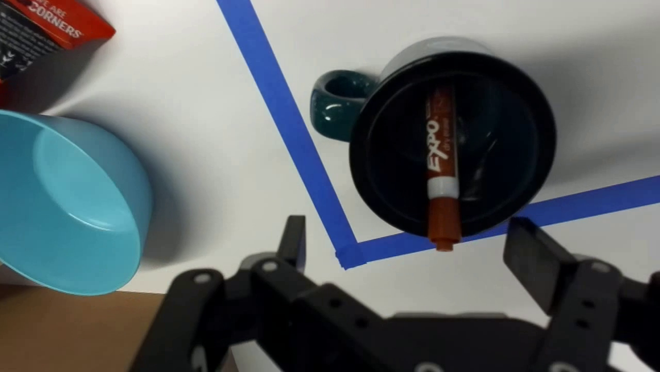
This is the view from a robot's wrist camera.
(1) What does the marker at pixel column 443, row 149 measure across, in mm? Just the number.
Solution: 17
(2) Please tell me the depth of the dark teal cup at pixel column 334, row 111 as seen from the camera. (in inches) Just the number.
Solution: 8.3
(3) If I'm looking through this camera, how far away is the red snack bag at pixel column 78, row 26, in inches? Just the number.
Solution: 10.8
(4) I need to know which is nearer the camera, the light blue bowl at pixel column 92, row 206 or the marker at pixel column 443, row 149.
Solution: marker
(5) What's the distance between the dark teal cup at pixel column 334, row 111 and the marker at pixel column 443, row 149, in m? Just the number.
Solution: 0.066
